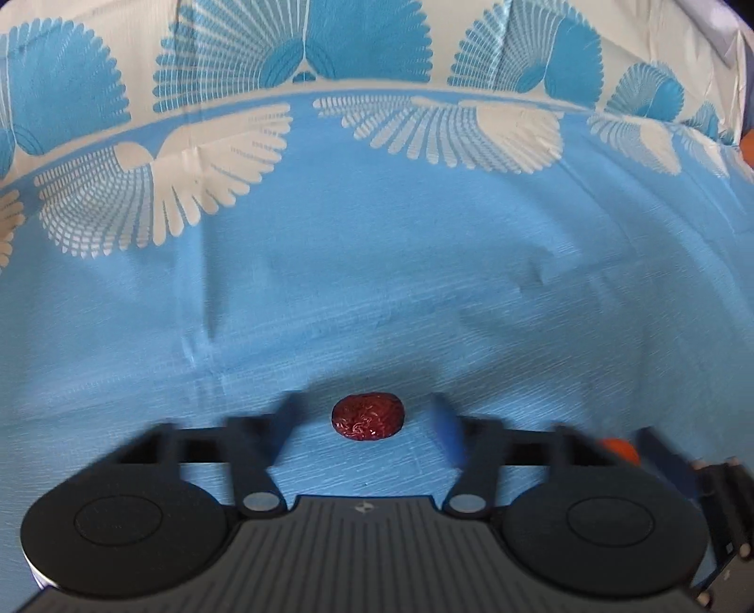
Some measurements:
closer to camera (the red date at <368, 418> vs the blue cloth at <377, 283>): the red date
